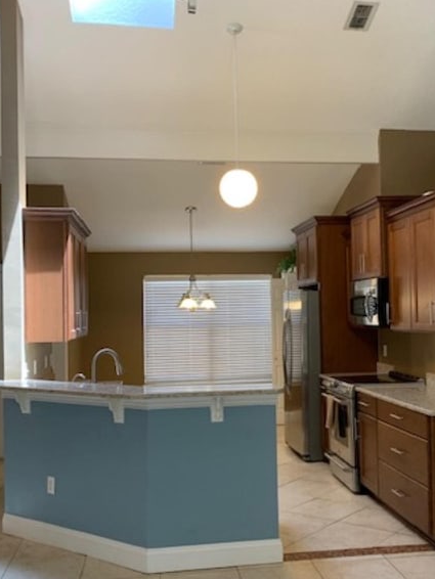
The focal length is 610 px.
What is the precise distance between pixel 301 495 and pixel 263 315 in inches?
161

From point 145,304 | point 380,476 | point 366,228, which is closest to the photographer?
point 380,476

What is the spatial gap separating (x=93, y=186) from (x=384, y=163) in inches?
120

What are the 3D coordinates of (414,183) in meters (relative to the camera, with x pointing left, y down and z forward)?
(-1.84, -0.99, 5.67)

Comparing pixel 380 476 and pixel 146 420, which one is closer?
pixel 146 420

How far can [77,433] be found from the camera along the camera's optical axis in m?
3.82

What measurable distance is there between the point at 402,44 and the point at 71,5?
8.22 ft

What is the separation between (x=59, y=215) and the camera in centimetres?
470

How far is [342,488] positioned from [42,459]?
8.07ft

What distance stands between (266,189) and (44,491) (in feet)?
13.6

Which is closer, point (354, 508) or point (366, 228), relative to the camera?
point (354, 508)

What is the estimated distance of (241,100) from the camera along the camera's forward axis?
5.39 metres

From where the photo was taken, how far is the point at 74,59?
4.87 m

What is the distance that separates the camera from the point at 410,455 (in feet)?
12.6

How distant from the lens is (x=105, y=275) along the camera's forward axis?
27.6 ft

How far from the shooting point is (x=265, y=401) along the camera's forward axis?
11.7 feet

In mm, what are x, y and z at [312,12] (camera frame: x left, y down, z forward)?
(-693, -2007, 4463)

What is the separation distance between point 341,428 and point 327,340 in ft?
3.59

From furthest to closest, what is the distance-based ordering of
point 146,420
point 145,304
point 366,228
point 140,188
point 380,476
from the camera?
point 145,304, point 140,188, point 366,228, point 380,476, point 146,420

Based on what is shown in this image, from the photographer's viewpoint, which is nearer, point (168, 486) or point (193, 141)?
point (168, 486)

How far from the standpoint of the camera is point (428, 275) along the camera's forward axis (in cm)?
432

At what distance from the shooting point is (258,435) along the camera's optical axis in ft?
11.7

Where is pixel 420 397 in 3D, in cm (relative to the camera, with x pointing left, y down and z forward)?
(-144, 77, 428)
